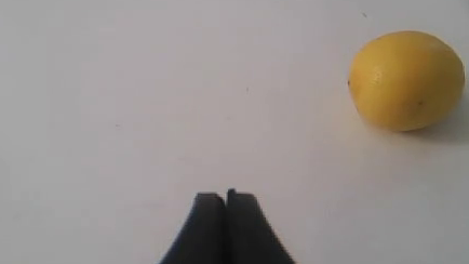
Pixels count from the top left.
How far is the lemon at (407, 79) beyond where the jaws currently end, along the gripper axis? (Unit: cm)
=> ~15.7 cm
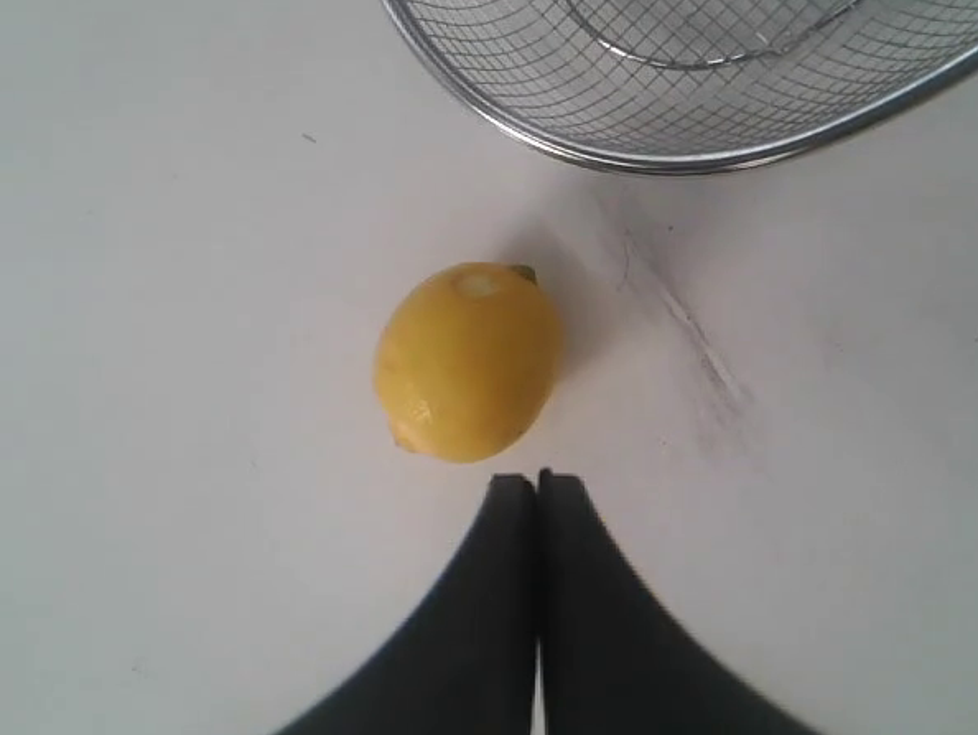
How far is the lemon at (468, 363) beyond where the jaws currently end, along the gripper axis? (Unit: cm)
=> ~11.5 cm
